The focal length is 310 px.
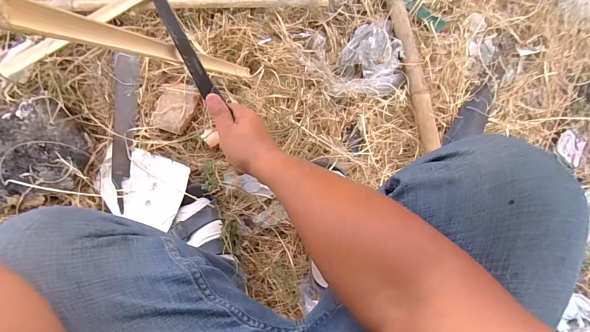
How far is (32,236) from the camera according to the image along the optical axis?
23.5 cm

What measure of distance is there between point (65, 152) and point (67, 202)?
10.2cm

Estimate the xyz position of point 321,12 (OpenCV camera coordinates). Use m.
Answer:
(0.058, -0.338, 0.690)

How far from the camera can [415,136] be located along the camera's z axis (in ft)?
2.153

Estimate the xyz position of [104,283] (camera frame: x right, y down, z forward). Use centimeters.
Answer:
(-14.5, 8.9, 24.0)

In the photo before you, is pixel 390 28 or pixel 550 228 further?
pixel 390 28

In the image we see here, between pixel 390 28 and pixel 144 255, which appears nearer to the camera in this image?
pixel 144 255

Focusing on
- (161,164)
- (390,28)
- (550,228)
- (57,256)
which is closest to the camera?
(57,256)

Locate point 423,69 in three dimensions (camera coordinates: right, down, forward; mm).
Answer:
(276, -208, 676)

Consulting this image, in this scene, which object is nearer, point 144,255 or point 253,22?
point 144,255

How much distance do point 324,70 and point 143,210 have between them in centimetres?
46.4

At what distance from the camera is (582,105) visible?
70.6cm

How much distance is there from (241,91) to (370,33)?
293 millimetres

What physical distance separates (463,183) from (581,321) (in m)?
0.733

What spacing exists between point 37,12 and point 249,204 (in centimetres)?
45.2

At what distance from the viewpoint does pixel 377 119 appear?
0.660 metres

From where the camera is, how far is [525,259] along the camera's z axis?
0.258 metres

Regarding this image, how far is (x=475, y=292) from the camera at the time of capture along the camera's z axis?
212mm

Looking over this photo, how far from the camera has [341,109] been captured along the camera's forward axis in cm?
65.3

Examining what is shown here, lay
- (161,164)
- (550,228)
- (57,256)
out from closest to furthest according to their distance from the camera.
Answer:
(57,256) < (550,228) < (161,164)

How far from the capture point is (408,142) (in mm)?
669

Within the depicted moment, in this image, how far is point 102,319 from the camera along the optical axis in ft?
0.760

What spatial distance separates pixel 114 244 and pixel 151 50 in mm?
253
